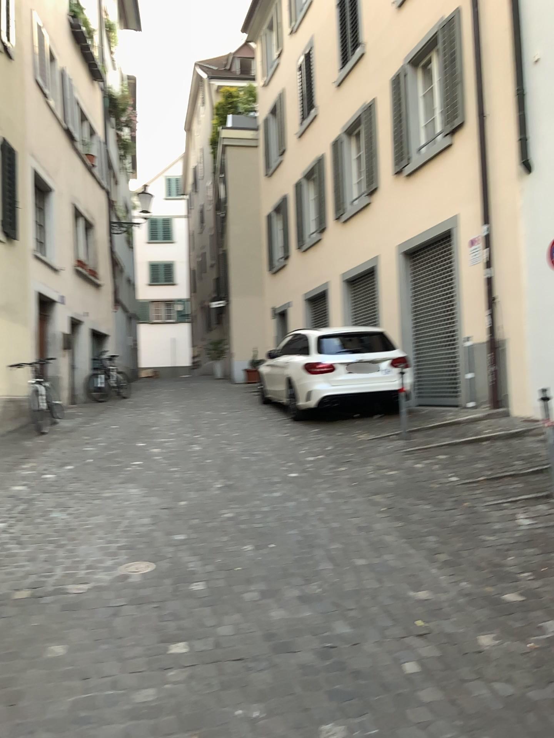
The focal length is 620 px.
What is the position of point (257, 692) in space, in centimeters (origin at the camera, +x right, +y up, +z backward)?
(-8, -121, -230)

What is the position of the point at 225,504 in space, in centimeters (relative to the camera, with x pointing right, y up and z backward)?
(-41, -105, -472)

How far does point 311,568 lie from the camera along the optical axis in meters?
3.47

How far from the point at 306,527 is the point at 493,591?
1.38m

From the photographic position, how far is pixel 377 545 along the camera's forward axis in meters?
3.82

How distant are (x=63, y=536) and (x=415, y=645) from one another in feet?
7.93

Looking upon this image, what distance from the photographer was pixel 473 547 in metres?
3.75

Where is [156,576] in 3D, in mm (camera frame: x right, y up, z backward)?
(-665, -1140, -3357)

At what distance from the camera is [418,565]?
11.5 ft

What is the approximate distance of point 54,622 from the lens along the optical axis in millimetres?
2850

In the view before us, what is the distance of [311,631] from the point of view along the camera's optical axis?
8.99 ft

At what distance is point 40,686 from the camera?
2.36 m

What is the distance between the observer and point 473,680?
2.36 meters

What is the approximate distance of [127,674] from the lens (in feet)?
7.99
